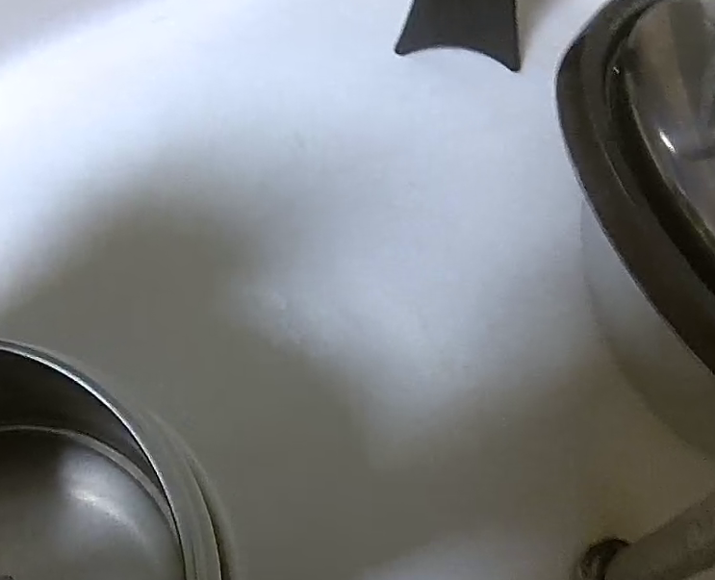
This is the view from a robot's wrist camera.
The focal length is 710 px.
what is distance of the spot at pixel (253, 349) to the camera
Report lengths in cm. 24.7 cm
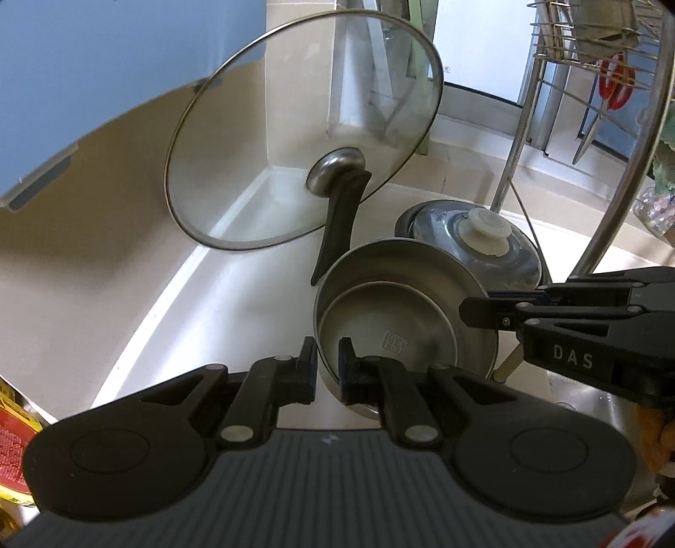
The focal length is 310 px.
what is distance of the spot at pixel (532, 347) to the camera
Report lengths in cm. 12.2 cm
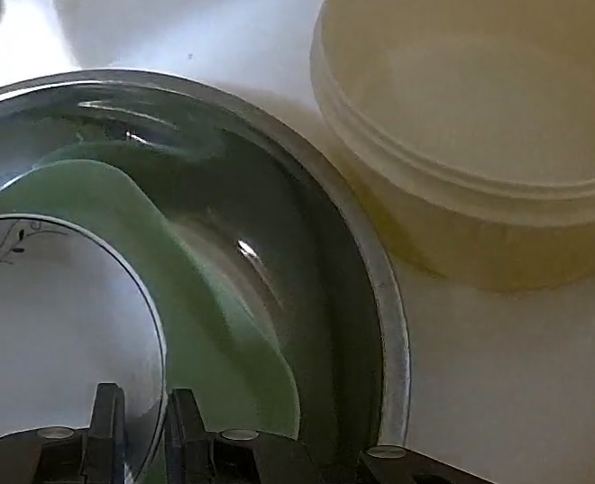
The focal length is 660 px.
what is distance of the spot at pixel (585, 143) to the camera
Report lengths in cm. 22.1 cm
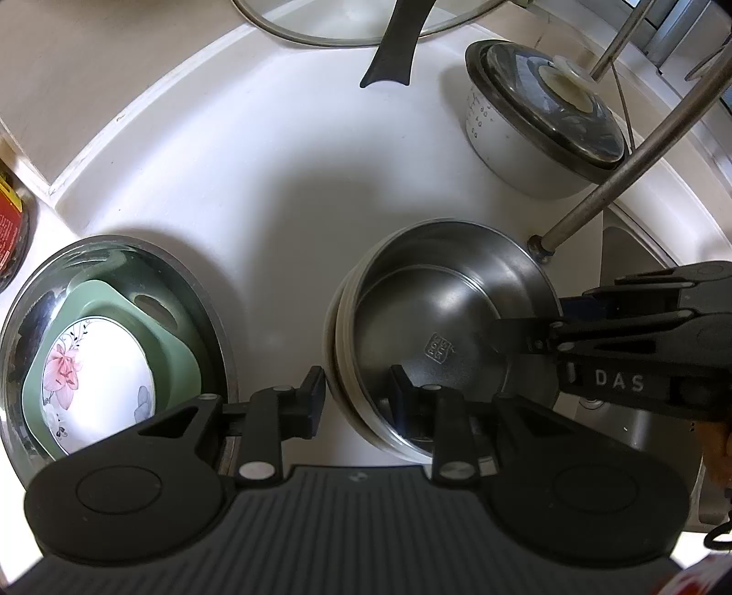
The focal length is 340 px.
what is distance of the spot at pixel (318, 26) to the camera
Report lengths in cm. 33.6 cm
